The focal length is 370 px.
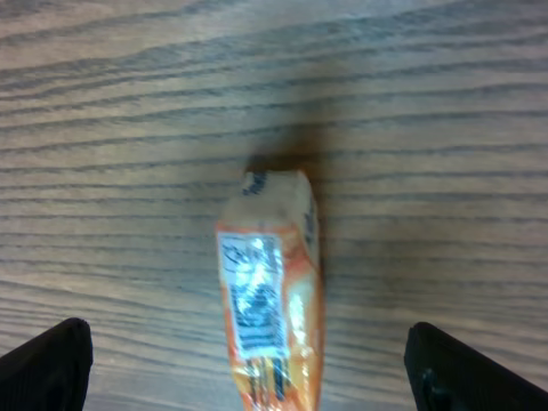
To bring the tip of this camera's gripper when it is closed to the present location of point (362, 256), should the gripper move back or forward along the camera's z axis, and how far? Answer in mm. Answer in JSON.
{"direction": "forward", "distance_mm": 59}

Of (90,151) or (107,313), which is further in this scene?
(107,313)

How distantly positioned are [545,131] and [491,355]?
0.095 m

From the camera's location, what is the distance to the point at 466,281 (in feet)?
0.505

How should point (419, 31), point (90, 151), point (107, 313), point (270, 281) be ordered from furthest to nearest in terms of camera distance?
point (107, 313) → point (90, 151) → point (419, 31) → point (270, 281)

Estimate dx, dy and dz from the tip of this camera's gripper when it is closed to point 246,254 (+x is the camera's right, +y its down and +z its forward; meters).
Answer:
(-0.002, -0.021, 0.004)

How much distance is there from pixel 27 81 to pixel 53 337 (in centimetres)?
11.2

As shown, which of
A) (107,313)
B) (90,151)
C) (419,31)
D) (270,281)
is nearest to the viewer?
(270,281)

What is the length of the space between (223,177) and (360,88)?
0.200ft

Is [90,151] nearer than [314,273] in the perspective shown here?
No

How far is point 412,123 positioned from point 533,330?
0.335ft

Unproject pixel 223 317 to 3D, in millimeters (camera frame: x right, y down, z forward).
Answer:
(-23, 52, 169)

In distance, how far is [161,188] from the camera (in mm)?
151

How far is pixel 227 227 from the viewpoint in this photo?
0.326 ft

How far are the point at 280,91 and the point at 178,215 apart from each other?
0.213ft

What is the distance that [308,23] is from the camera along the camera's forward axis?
0.418ft

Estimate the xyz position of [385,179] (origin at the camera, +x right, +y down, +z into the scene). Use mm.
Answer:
(42, -10, 143)

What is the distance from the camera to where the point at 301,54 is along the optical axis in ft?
0.429

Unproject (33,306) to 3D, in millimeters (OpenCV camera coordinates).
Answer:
(-119, 50, 176)

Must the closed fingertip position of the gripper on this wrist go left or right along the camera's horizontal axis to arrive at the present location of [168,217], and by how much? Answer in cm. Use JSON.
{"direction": "left", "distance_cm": 3.9}

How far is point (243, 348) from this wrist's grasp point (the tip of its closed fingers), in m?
0.018

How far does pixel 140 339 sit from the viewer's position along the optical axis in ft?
0.580

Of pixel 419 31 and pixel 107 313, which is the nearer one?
pixel 419 31

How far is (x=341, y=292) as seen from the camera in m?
0.160

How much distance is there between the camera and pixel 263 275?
0.330 feet

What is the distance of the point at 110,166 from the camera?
0.149 meters
